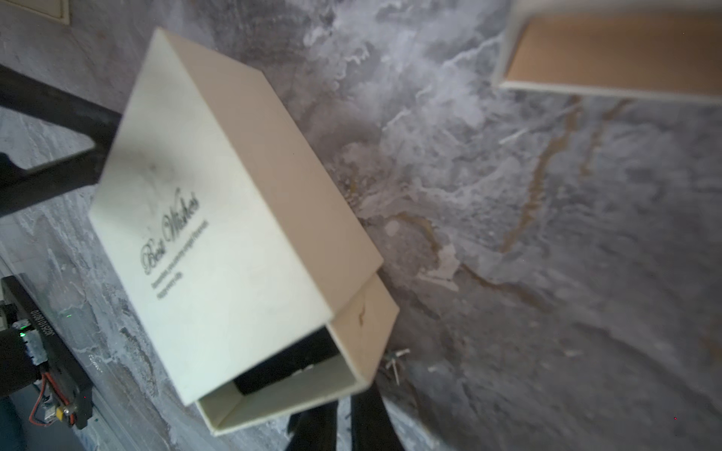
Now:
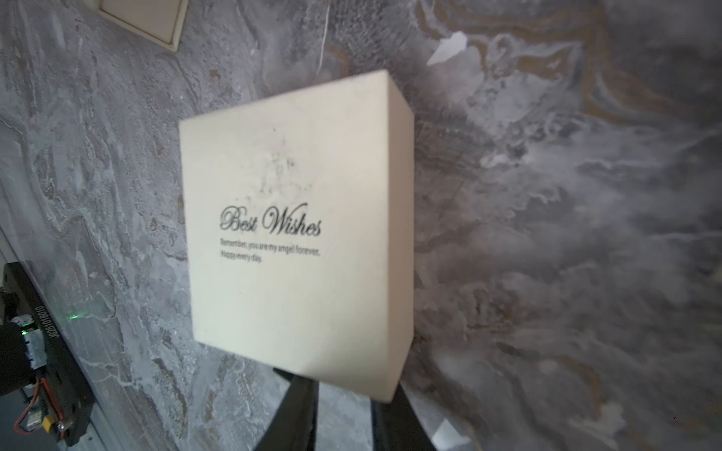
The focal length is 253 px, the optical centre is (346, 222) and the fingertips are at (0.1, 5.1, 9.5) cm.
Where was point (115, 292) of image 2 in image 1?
[81, 277]
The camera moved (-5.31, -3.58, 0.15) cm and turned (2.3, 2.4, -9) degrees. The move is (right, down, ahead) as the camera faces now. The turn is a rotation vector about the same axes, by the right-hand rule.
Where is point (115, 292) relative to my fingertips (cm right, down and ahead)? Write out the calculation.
In image 1: (81, 277)
Lens distortion: small
Corrected for the turn = (81, 277) rotated by (-2.3, -2.4, 9) degrees = (49, 245)
Disparity in x = 49 - 115 = -66 px
Pixels from centre = 49 - 346 = -297 px
Depth = (focal length · move right - pixels from centre · move ahead) / disparity = (253 · (-5.31) - (-297) · 0.15) / (-66) = (-1343.43 - (-44.55)) / (-66) = -1298.88 / (-66) = 19.7 cm
Right of the camera ≈ -18.0 cm
Down from the camera ≈ 5.1 cm
Offset = (right, down, depth) - fingertips = (-18.0, 5.1, 19.7) - (0.1, 5.1, 9.5) = (-18.1, 0.0, 10.2) cm
If I closed now, would that point be between the fingertips? no
